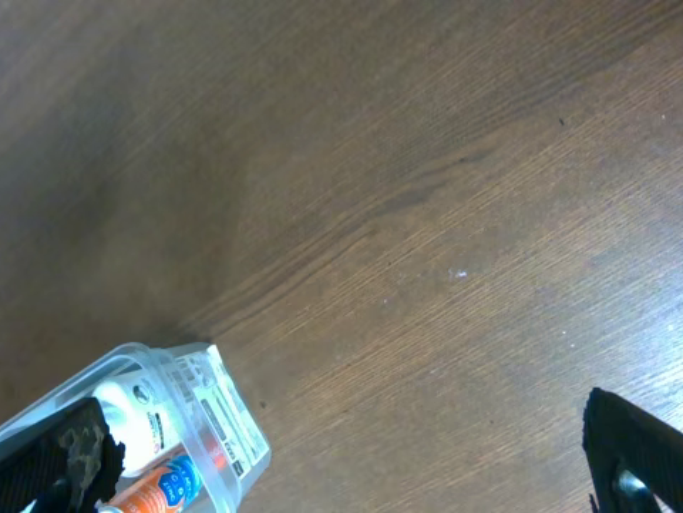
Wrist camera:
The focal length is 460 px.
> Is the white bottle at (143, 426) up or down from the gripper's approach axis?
down
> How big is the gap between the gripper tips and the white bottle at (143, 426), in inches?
9.3
